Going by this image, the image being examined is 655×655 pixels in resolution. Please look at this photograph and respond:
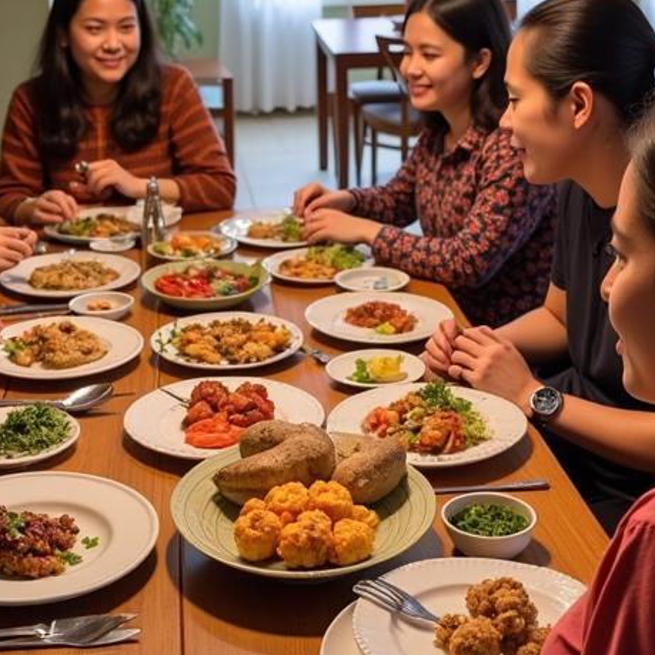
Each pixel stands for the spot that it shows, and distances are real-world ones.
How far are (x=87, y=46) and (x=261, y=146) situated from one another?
200 inches

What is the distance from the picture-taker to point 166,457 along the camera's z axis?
178cm

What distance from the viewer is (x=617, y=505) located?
2041 millimetres

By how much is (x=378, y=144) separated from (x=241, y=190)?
0.71 meters

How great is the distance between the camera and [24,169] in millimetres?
3309

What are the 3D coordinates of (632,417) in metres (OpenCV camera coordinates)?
(0.38, 0.11, 1.81)

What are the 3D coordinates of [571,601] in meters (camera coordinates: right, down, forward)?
(0.23, 0.25, 1.36)

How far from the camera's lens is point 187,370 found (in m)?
2.11

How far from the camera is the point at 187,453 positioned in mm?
1743

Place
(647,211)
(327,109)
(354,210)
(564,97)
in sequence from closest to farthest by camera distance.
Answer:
1. (647,211)
2. (564,97)
3. (354,210)
4. (327,109)

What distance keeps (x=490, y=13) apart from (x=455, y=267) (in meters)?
0.52

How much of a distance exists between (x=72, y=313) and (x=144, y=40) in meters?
1.09

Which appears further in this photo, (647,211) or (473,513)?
(473,513)

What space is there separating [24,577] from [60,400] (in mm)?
571

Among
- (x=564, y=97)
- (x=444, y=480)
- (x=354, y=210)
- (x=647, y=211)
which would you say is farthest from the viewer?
(x=354, y=210)

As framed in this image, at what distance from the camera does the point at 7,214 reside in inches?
126

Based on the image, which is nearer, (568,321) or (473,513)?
(473,513)

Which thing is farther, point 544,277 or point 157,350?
point 544,277

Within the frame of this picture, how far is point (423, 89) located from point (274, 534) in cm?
153

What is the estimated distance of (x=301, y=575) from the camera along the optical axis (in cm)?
137

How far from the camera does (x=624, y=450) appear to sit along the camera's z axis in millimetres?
1807

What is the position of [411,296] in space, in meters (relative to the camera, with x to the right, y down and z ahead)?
(0.14, -0.05, 2.45)

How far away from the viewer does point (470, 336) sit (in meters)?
1.96
